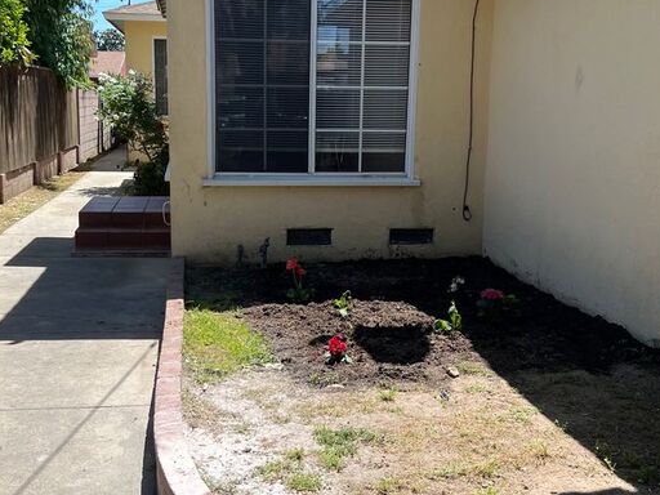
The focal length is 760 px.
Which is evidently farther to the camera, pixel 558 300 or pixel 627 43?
pixel 558 300

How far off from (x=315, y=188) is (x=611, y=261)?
3102 millimetres

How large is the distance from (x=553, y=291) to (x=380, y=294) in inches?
56.3

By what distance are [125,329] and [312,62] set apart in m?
3.22

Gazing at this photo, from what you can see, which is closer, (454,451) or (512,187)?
(454,451)

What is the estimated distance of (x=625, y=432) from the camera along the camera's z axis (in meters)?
3.84

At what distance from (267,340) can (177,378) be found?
1065 mm

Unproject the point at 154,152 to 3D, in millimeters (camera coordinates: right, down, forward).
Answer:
(-2888, -1555, 12444)

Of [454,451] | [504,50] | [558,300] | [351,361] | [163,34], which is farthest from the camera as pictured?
[163,34]

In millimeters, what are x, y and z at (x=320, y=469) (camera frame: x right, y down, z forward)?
(-44, 1002, 3431)

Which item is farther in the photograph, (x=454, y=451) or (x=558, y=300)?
(x=558, y=300)

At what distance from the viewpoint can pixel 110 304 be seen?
6490 mm

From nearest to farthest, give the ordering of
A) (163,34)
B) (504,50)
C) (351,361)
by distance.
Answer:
(351,361) < (504,50) < (163,34)

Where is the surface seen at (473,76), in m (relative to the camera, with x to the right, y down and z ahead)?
(1.44, -1.71, 7.65)

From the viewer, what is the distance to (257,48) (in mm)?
7374

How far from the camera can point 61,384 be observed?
4.79 metres

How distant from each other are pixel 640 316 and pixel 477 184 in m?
3.02

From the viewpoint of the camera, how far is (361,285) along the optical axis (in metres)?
6.83

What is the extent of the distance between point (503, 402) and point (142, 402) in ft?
6.99

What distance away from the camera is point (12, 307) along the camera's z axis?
6353 mm

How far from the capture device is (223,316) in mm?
5875

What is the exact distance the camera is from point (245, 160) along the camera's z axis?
759cm

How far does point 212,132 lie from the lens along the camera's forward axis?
739 cm
